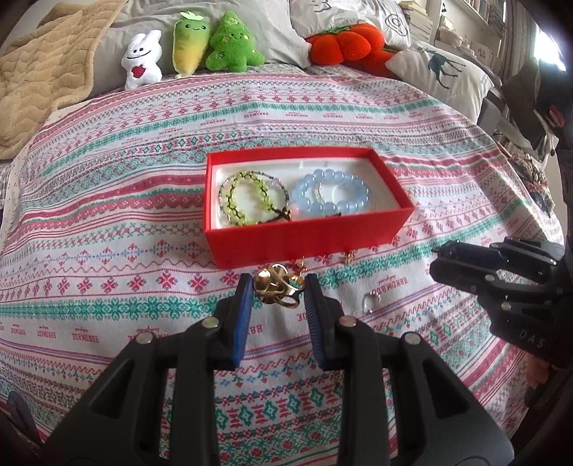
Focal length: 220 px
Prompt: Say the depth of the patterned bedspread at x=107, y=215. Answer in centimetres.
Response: ~18.5 centimetres

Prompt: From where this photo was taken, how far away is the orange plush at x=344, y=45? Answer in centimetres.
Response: ~54.8 centimetres

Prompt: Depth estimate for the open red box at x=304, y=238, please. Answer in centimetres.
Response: ~17.0 centimetres

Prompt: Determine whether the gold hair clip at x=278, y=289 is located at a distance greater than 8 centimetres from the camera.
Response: yep

